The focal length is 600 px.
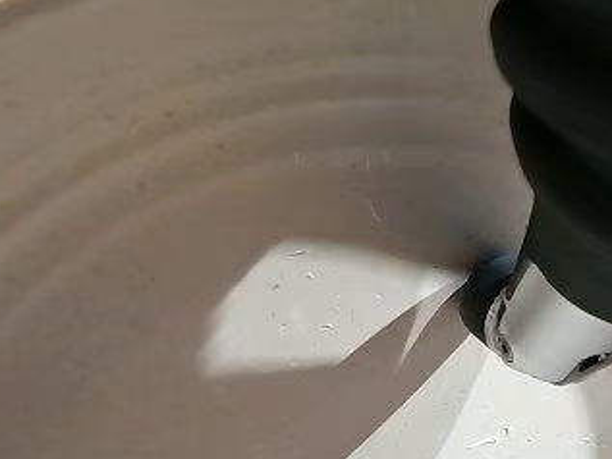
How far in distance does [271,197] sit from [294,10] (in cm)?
3.6

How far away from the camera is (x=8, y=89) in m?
0.083

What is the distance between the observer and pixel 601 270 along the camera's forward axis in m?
0.078

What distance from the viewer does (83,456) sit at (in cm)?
12.4

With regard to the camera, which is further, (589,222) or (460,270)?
(460,270)

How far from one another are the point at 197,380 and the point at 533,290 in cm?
6.9

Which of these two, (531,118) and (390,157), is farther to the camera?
(390,157)

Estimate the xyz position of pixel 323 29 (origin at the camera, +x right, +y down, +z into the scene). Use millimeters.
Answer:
(3, -27, 87)

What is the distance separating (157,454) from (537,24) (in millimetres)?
109

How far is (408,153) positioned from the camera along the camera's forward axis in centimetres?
10.8

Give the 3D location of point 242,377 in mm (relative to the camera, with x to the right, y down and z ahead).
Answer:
(-13, 30, 123)

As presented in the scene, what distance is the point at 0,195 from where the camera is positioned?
95 mm

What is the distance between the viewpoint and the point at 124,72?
86 mm

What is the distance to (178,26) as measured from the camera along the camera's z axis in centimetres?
8.2

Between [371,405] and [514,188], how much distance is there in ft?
0.185

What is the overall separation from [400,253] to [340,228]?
13 mm

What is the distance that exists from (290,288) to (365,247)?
0.016 metres

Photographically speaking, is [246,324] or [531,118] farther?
[246,324]

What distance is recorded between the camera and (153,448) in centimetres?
12.7

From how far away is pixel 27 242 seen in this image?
4.06 inches

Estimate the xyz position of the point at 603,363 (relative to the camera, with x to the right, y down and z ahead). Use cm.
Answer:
(5.3, 2.4, 10.0)
